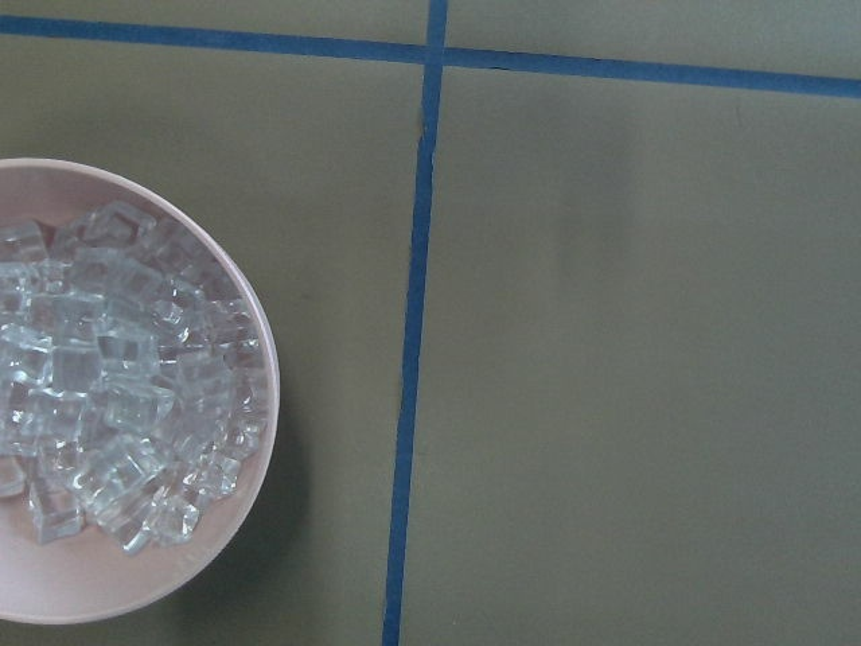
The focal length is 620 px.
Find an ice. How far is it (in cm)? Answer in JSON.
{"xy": [58, 514], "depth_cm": 31.9}
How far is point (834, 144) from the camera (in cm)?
35.0
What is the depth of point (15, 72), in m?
0.348
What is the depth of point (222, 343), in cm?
30.6
